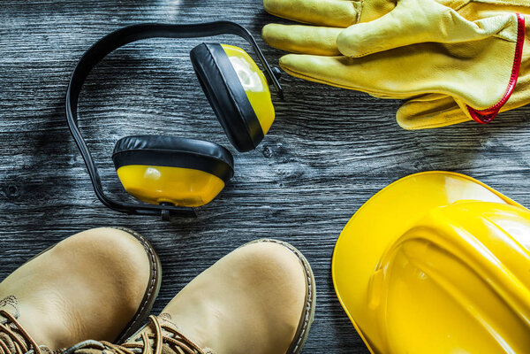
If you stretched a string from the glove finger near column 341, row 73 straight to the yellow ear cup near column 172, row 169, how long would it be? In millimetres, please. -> 160
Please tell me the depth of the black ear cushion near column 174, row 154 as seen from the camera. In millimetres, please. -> 339
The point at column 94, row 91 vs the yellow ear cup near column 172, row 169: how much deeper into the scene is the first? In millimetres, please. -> 80
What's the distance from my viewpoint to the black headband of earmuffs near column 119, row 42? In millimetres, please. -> 405
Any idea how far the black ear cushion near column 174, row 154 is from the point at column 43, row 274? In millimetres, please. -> 156
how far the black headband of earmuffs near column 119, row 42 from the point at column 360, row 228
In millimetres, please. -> 265
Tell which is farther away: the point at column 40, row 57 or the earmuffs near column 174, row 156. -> point at column 40, row 57
